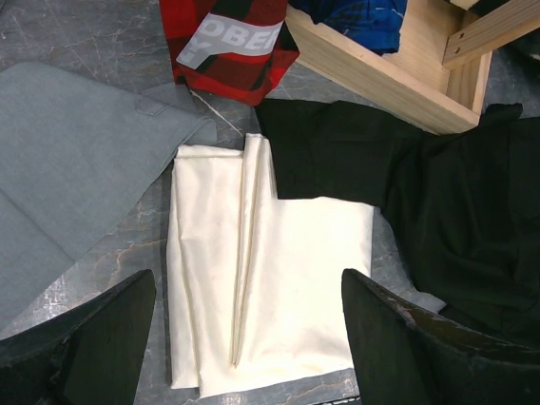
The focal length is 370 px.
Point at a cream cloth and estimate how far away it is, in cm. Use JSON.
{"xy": [258, 261], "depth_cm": 36.2}
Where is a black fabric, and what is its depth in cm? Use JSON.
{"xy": [462, 199], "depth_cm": 42.3}
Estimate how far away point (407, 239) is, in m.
0.421
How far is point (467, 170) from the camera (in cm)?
43.2
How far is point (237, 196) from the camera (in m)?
0.366
